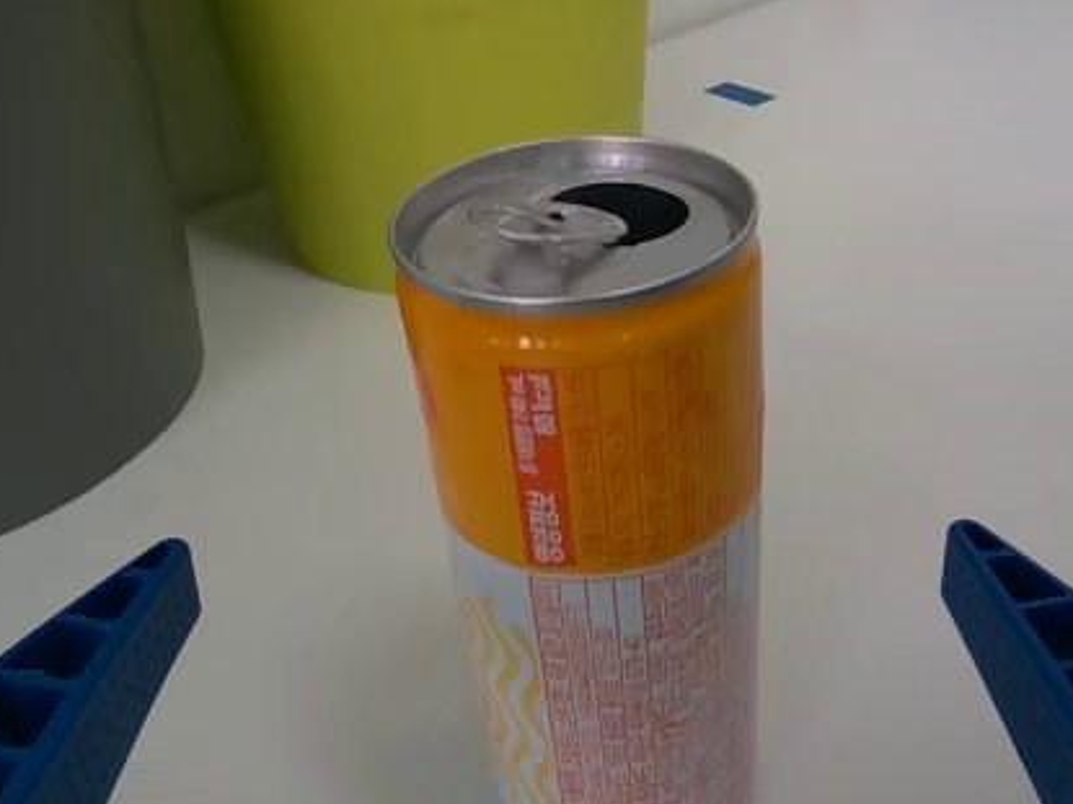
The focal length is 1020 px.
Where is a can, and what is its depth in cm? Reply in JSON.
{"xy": [593, 500], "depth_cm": 13.7}
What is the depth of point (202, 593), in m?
0.265
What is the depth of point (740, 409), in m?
0.142
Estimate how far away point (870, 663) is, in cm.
22.5
